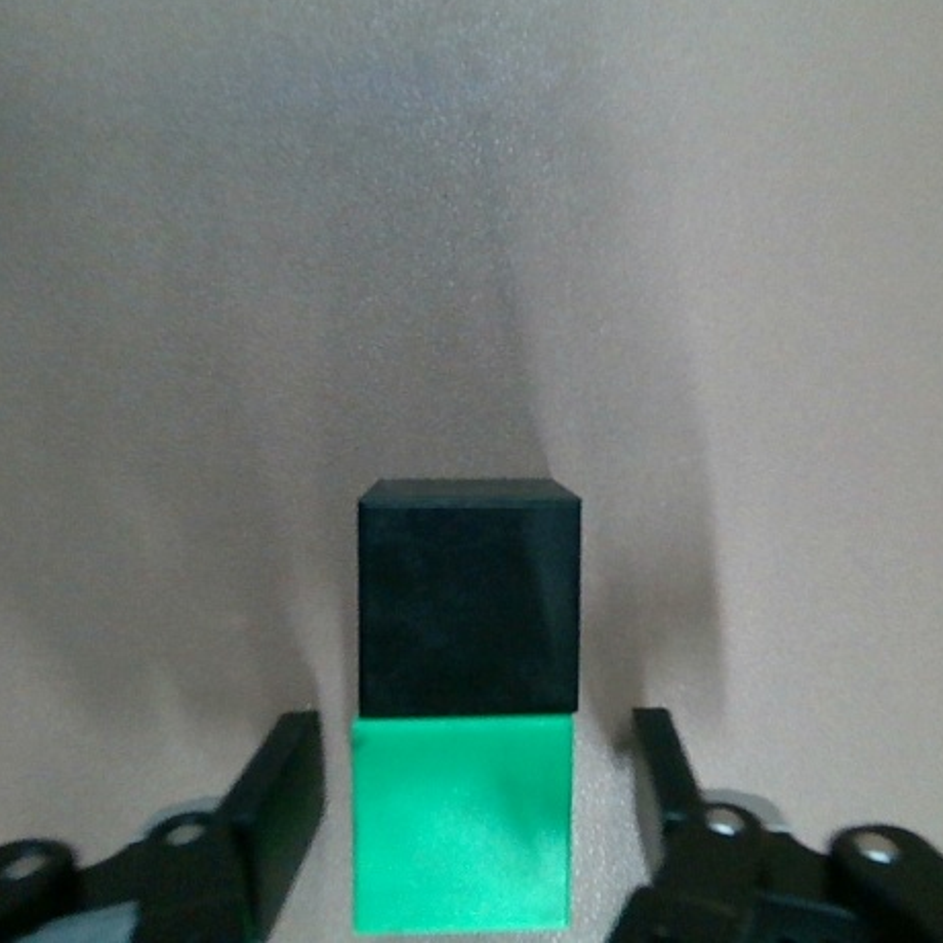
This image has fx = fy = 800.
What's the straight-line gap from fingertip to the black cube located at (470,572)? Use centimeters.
6.0

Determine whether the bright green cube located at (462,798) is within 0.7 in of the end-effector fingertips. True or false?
false

